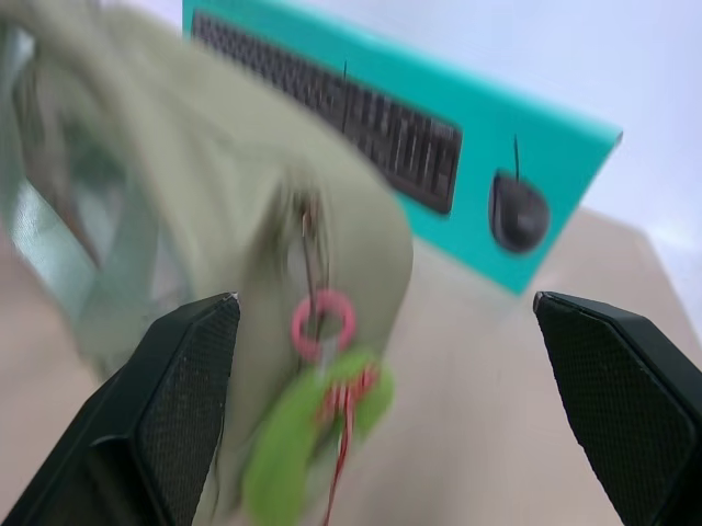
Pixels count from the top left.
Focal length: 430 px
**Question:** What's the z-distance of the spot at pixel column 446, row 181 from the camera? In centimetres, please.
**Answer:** 40.3 cm

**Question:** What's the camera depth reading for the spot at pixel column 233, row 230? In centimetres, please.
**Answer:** 12.2 cm

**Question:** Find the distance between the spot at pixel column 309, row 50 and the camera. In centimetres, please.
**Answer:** 44.6 cm

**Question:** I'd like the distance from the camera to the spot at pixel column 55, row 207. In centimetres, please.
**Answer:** 21.4 cm

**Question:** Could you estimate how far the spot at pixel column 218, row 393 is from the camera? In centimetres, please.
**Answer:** 9.0 cm

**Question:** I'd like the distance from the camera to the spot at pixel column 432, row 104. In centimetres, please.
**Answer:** 39.0 cm

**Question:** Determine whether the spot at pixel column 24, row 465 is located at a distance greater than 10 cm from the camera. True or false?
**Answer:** True

